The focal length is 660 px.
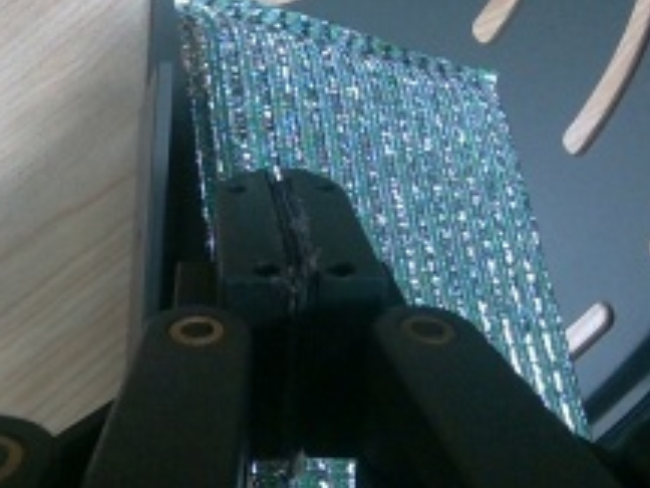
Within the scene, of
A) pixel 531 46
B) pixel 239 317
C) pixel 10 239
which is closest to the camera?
pixel 239 317

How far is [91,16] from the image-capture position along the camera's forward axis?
15.0 cm

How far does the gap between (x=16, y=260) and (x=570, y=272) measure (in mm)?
147

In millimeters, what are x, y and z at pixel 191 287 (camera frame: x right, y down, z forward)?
(-19, 6, 89)

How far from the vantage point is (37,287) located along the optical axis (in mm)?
146

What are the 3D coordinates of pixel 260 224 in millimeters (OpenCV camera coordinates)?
(-9, -3, 93)

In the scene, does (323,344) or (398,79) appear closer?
(323,344)

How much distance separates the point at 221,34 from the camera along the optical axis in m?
0.136

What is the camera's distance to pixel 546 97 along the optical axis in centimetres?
19.3

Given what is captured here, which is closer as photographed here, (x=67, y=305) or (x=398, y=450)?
(x=398, y=450)

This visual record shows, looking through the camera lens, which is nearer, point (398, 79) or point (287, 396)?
point (287, 396)

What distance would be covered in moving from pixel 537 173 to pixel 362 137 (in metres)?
0.065

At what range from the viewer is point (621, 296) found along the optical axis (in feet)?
0.653

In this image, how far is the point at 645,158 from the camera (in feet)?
0.666

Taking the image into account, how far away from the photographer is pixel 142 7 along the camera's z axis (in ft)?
0.507

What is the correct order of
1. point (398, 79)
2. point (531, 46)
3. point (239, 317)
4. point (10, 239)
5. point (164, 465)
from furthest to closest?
point (531, 46), point (398, 79), point (10, 239), point (239, 317), point (164, 465)

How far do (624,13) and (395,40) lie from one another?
0.073 metres

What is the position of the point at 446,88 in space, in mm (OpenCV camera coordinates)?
(30, -40, 172)

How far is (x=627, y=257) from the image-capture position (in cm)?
20.0

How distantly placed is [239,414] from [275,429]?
0.028 meters

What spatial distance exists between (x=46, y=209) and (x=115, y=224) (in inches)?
0.66

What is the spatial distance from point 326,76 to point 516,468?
110 millimetres

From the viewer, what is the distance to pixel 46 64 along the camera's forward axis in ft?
0.481
